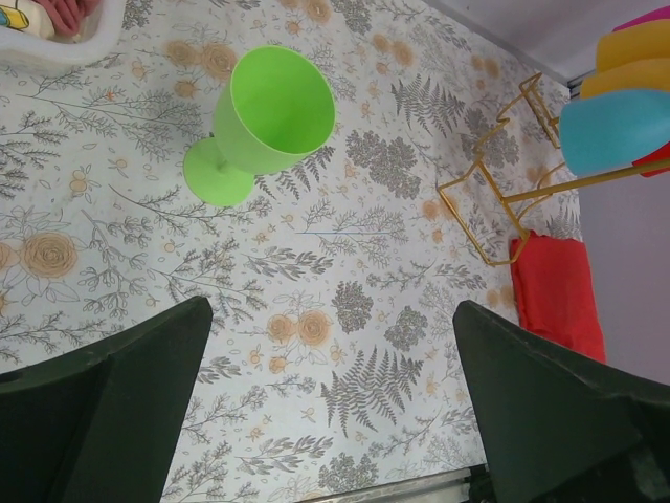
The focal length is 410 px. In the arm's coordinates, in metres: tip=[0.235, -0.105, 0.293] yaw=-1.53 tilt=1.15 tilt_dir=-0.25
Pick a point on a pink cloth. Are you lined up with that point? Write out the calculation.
Pink cloth: at (64, 25)
Going straight down, the gripper lands at: (169, 324)
Gap right in the picture ≈ -0.106 m
Gap up in the picture ≈ 0.217 m
Picture right, in the arm's axes = (cos(yaw), sin(yaw)) = (cos(-1.53), sin(-1.53)) = (0.041, -0.999)
Picture up, in the arm's axes = (-sin(yaw), cos(yaw)) = (0.999, 0.041)
Move = gap right * picture right + gap up * picture up = -0.106 * (0.041, -0.999) + 0.217 * (0.999, 0.041) = (0.212, 0.115) m
New position = tip + move = (0.235, -0.105) + (0.212, 0.115) = (0.447, 0.010) m
Length of the move = sqrt(0.212^2 + 0.115^2) = 0.241 m
Lined up (within 0.02 m)? 0.241 >= 0.02, so no
